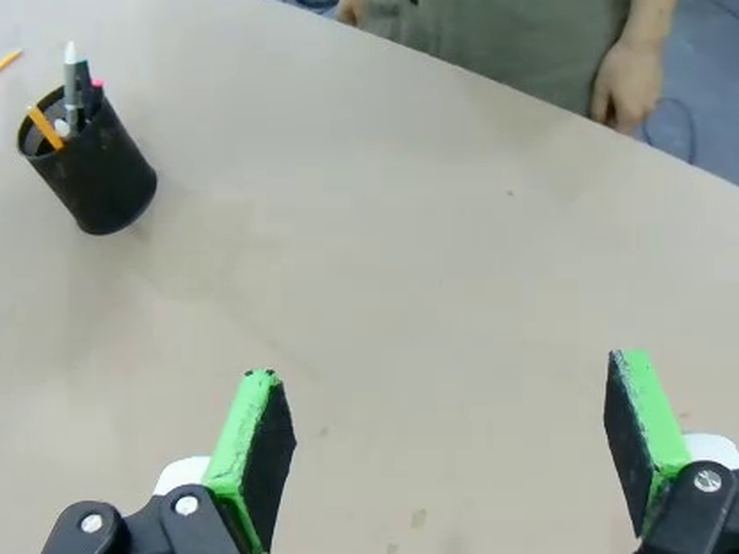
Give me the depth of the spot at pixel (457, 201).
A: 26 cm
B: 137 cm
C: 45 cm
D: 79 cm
C
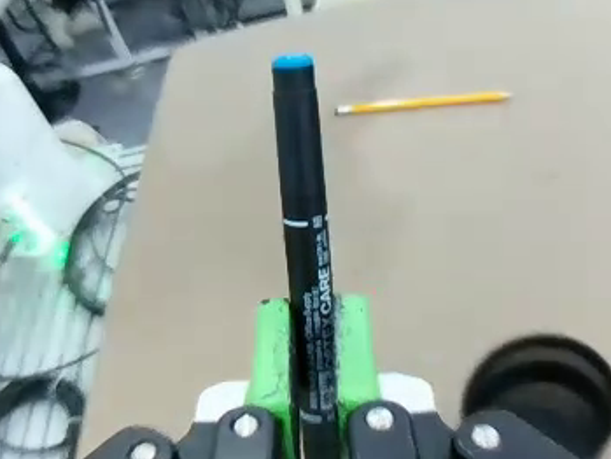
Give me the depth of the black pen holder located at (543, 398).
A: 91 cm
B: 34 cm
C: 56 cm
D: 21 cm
B
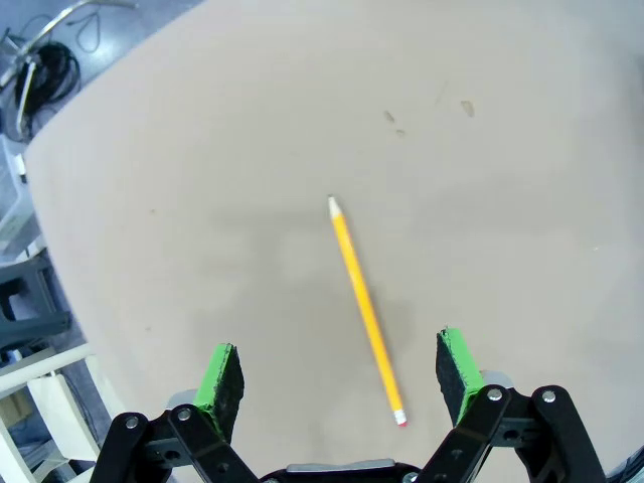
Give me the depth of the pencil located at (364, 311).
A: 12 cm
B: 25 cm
B
